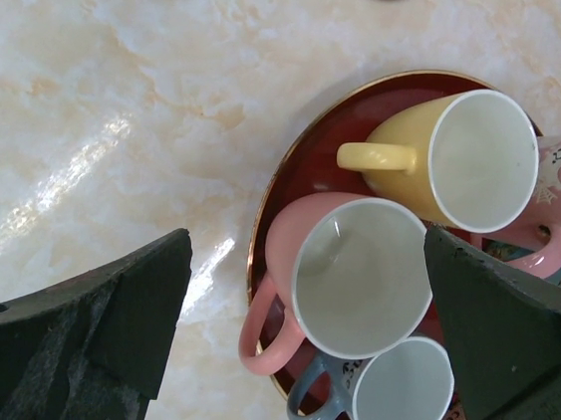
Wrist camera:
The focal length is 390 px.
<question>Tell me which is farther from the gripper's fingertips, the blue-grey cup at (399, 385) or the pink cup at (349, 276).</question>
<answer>blue-grey cup</answer>
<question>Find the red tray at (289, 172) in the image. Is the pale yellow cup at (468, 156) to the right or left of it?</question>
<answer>right</answer>
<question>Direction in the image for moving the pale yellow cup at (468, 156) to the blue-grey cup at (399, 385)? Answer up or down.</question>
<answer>down</answer>
